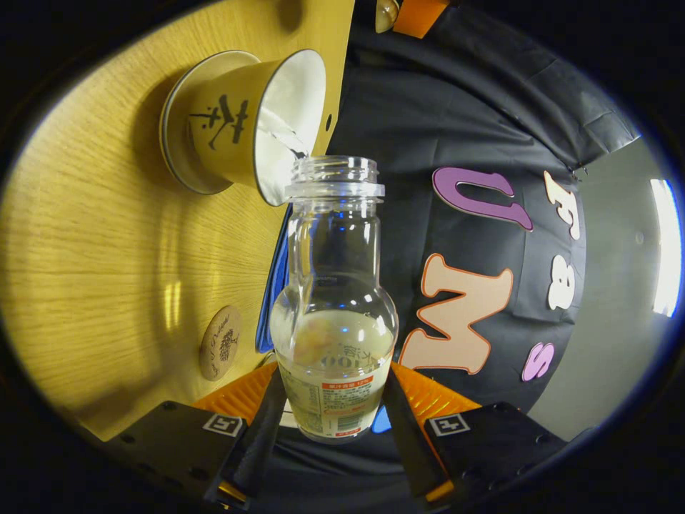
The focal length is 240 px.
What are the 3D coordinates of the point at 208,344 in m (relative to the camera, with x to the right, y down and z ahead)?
(-0.123, 0.090, 0.171)

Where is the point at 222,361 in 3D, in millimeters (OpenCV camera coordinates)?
(-130, 127, 200)

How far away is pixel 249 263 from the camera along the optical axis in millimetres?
271

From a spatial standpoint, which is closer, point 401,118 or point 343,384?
point 343,384

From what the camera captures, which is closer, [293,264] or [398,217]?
[293,264]

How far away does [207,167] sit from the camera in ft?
0.285

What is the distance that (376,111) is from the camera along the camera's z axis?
2.185ft

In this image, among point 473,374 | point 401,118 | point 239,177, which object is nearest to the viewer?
point 239,177

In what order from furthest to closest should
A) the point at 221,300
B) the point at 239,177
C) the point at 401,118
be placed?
the point at 401,118, the point at 221,300, the point at 239,177

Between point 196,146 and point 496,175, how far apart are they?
87.2 cm

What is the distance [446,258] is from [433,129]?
20.68 inches

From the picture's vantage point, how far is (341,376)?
83mm

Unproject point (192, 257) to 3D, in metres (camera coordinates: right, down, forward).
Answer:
(-0.111, 0.000, 0.144)

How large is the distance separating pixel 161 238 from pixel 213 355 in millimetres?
144

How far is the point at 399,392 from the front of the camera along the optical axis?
0.315 feet

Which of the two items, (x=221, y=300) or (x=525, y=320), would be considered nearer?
(x=221, y=300)

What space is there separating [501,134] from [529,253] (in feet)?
1.836

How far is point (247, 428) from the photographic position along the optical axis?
59mm

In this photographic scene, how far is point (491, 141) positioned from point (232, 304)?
1000mm

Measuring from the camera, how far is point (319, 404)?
0.291 ft

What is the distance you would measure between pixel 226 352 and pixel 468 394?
2.418ft

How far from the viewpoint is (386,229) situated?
0.618 m

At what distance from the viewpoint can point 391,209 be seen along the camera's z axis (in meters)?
0.627
